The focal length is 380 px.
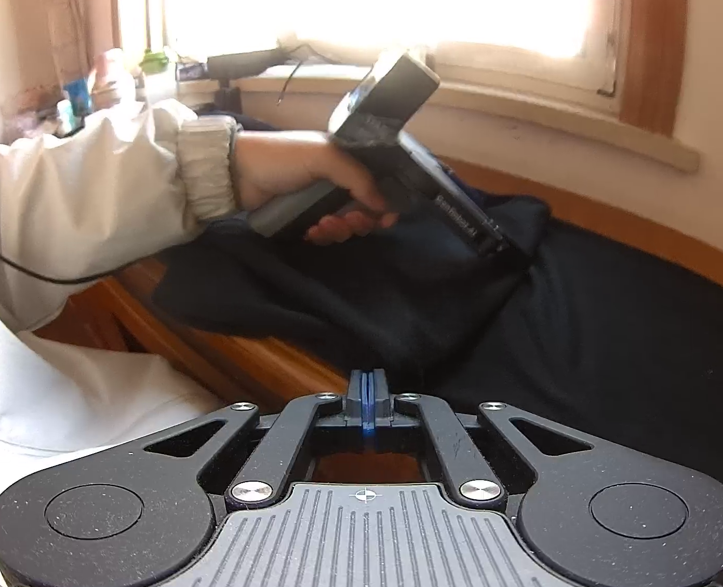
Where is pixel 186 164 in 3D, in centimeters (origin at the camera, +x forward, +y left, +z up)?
(25.7, 13.0, 9.5)

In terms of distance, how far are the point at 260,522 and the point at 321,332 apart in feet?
0.582

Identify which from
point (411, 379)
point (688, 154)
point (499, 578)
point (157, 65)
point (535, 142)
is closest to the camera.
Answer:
point (499, 578)

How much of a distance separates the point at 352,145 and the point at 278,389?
171 mm

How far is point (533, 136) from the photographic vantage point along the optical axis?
0.486 metres

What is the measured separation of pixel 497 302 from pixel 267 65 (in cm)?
71.2

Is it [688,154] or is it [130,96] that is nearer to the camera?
[688,154]

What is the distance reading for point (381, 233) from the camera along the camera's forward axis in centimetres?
32.9

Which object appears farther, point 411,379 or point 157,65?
point 157,65

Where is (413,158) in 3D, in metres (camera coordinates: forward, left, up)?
(0.253, -0.035, 0.092)

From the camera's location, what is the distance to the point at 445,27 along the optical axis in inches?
23.23

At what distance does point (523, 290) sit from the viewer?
0.978 feet

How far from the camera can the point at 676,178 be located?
1.208 ft

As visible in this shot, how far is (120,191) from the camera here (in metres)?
0.239

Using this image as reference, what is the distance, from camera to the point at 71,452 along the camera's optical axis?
198 millimetres

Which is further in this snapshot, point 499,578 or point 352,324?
point 352,324

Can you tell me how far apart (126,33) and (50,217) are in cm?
113.6

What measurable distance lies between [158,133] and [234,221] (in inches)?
3.97

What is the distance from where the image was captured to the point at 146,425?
0.244m

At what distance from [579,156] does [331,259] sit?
39.3 cm

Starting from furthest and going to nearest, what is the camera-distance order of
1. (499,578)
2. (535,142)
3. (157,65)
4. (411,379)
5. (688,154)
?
(157,65), (535,142), (688,154), (411,379), (499,578)

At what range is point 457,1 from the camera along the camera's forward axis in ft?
1.805

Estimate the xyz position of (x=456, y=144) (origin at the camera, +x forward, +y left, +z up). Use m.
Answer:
(0.576, -0.151, 0.237)
